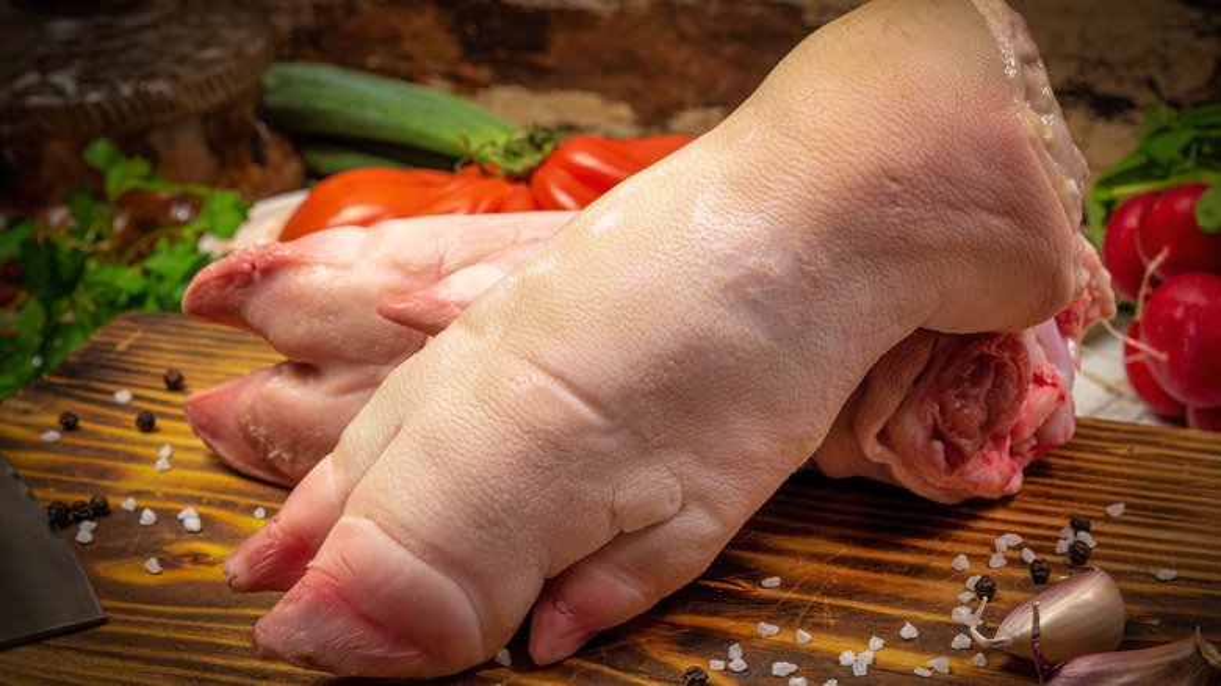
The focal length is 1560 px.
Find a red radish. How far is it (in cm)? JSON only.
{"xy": [1126, 246], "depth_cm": 42.6}
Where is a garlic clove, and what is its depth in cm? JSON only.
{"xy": [1063, 619], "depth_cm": 28.6}
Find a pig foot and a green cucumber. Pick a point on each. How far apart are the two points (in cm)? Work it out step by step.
Pig foot: pixel (340, 324), depth ≈ 32.2 cm
Green cucumber: pixel (373, 108), depth ≈ 59.0 cm
Offset in the image plane ≈ 9.1 cm
Depth offset = 59.0 − 32.2 = 26.8 cm
Straight-line distance = √(offset in the image plane² + depth offset²) = √(9.1² + 26.8²) = 28.3 cm
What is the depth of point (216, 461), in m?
0.35
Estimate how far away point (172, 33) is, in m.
0.60
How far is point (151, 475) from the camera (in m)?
0.34
